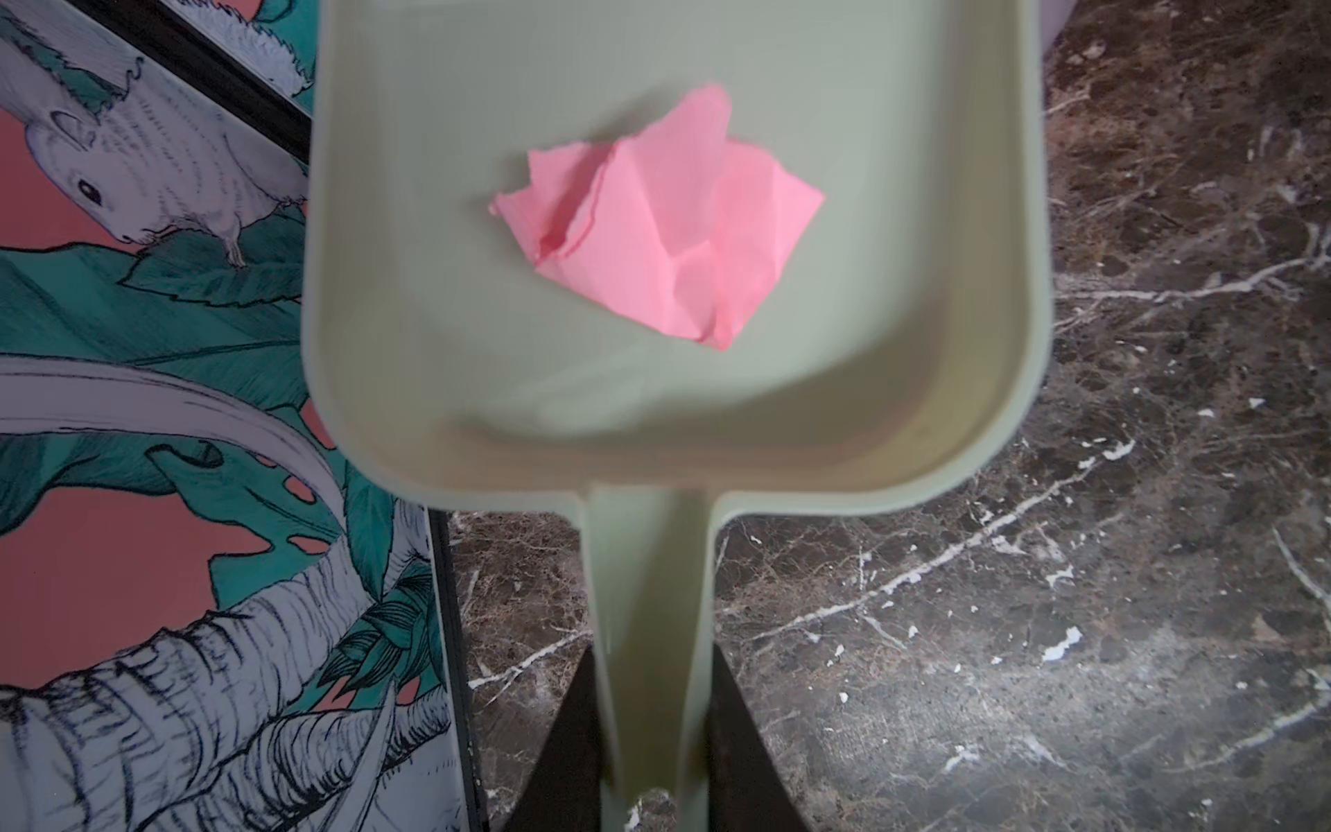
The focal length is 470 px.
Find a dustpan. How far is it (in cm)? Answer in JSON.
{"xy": [529, 356], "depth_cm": 9.9}
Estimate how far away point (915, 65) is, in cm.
8.8
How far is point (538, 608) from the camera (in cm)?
42.8
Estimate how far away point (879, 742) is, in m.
0.346
